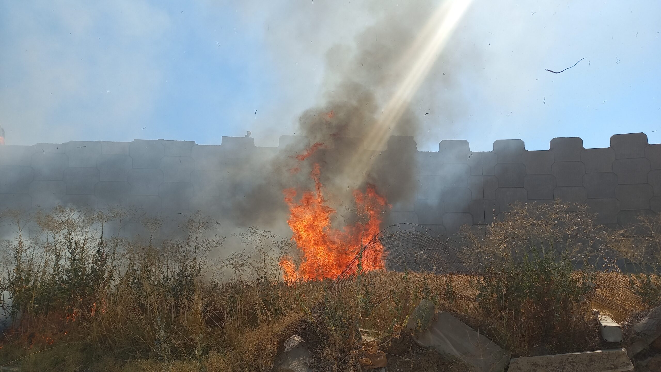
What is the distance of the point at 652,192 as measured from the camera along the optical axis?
40.2ft

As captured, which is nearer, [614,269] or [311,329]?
[311,329]

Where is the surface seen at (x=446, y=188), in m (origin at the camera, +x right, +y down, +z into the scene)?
(3.32, 0.06, 12.77)

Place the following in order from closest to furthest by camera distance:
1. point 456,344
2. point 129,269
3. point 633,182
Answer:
point 456,344
point 129,269
point 633,182

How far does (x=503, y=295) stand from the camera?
190 inches

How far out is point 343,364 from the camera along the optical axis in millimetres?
4492

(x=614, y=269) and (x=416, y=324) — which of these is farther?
(x=614, y=269)

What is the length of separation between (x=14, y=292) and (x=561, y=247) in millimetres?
7183

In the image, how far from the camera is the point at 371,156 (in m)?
12.3

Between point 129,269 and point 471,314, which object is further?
point 129,269

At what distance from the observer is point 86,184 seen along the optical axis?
40.0 feet

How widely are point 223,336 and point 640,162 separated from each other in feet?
40.5

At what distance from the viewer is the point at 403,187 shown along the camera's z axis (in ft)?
40.9

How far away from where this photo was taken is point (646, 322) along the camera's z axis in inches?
174

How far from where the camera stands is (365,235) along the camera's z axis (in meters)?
10.3

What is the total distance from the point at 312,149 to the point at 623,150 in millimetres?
8663

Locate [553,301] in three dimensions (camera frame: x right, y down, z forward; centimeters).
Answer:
(228, 118, 456)

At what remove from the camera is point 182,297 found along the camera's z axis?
576 cm

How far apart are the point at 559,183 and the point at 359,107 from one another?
608cm

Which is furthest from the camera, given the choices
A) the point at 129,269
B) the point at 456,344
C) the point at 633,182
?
the point at 633,182

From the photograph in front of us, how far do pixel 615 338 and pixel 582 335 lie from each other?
280 millimetres

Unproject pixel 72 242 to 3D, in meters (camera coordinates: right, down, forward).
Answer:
(-3.58, 0.78, 6.21)

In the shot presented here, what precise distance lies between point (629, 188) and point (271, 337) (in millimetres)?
11716
